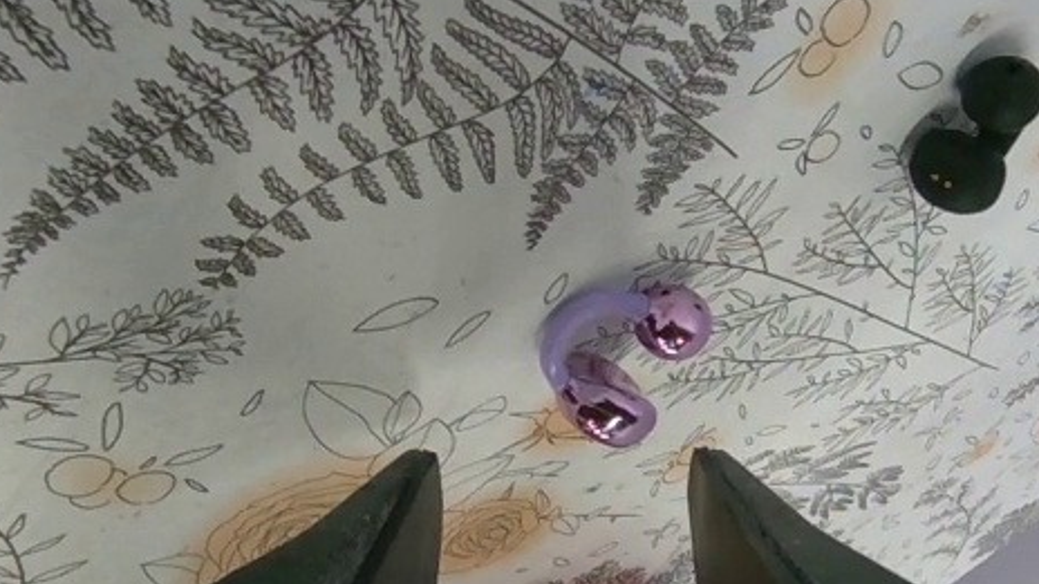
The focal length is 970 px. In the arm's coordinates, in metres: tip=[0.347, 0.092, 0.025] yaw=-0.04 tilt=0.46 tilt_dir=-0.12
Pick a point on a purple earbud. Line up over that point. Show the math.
Purple earbud: pixel (610, 410)
Where the gripper would land: (505, 365)
Gap right in the image: about 0.012 m
Gap up in the image: about -0.005 m
Image right, in the arm's axes = (cos(yaw), sin(yaw)) = (cos(-0.04), sin(-0.04)) = (0.999, -0.040)
Image up, in the arm's axes = (-sin(yaw), cos(yaw)) = (0.040, 0.999)
Move = gap right * image right + gap up * image up = 0.012 * (0.999, -0.040) + (-0.005) * (0.040, 0.999) = (0.012, -0.005) m
New position = tip + move = (0.347, 0.092) + (0.012, -0.005) = (0.359, 0.087) m
Distance to move = sqrt(0.012^2 + (-0.005)^2) = 0.013 m
Already lined up (within 0.02 m)? 0.013 < 0.02, so yes
